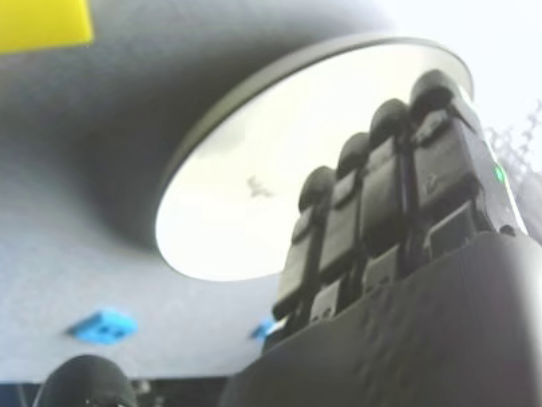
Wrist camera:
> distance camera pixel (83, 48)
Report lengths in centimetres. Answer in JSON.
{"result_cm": 15.5}
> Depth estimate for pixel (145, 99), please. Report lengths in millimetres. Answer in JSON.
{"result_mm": 182}
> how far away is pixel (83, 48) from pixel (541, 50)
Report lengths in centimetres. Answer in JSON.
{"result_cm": 27.7}
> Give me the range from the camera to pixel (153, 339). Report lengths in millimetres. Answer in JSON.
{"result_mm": 390}
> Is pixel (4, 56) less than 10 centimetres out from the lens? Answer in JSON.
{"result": false}
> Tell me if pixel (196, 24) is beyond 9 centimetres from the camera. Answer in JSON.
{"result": true}
